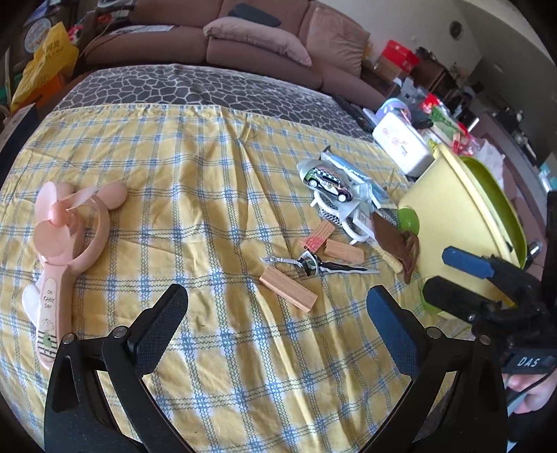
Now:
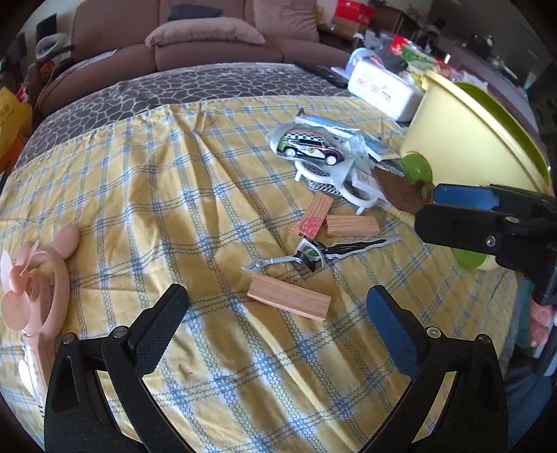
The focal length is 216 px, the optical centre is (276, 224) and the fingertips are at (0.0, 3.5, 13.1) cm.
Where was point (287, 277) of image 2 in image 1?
[289, 274]
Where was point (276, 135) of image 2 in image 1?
[306, 167]
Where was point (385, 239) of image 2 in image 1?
[367, 269]
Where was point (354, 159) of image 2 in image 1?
[360, 202]
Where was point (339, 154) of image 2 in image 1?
[349, 195]
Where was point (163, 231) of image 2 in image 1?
[205, 214]
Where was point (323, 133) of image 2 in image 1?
[341, 175]
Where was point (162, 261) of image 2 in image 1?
[202, 236]
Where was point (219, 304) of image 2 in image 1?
[239, 279]
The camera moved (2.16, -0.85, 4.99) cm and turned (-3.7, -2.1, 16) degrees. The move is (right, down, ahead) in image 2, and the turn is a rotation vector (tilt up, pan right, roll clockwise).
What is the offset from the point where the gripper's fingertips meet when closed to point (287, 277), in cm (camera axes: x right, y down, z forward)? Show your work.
Same point in image 1: (289, 274)
Lens distortion: small
Corrected for the turn = (289, 274) rotated by (3.7, 2.1, -16) degrees = (308, 253)
Shift in y = 253 - 277 = -24 px
Pixels from centre = 253 - 224 = 29 px
Depth = (focal length * move down - pixels from centre * move ahead) / shift = (216 * (-0.85) - 29 * 4.99) / (-24) = (-183.6 - 144.71) / (-24) = -328.31 / (-24) = 13.7 cm
Right of the camera = (x - centre x) * depth / focal length = (287 - 276) * 13.7 / 216 = 0.7 cm
Down from the camera = (y - centre y) * depth / focal length = (277 - 224) * 13.7 / 216 = 3.4 cm
Offset = (right, down, depth) - fingertips = (0.7, 3.4, 13.7) - (0.0, 3.5, 13.1) = (0.7, -0.1, 0.6) cm
Would the fingertips close on that exact spot? maybe
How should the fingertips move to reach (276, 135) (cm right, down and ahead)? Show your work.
Same point in image 1: (306, 167)
Lens distortion: small
Corrected for the turn = (306, 167) rotated by (3.7, 2.1, -16) degrees = (295, 144)
Shift in x = 295 - 276 = 19 px
Pixels from centre = 295 - 276 = 19 px
Depth = (focal length * move right - pixels from centre * move ahead) / shift = (216 * 2.16 - 19 * 4.99) / 19 = (466.56 - 94.81) / 19 = 371.75 / 19 = 19.6 cm
Right of the camera: about 0.0 cm
Down from the camera: about -8.6 cm
Offset = (right, down, depth) - fingertips = (0.0, -8.6, 19.6) - (0.0, 3.5, 13.1) = (0.0, -12.1, 6.5) cm
Would the fingertips close on that exact spot? no
